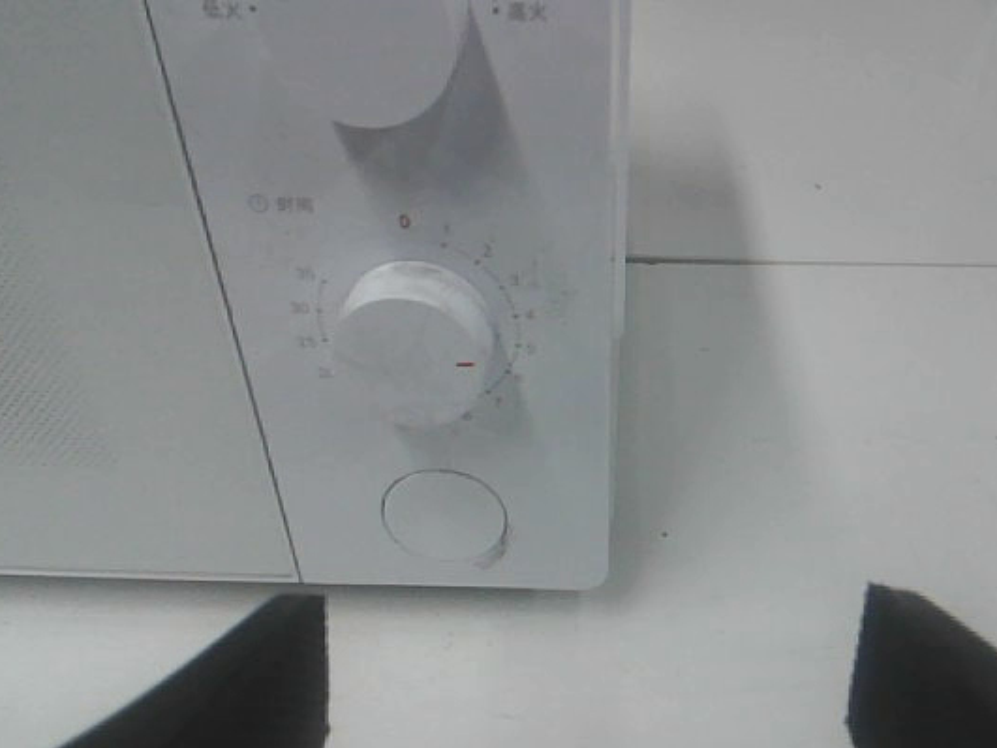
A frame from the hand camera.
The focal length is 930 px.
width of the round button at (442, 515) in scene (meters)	0.035
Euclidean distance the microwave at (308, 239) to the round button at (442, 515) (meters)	0.088
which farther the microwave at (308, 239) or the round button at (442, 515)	round button
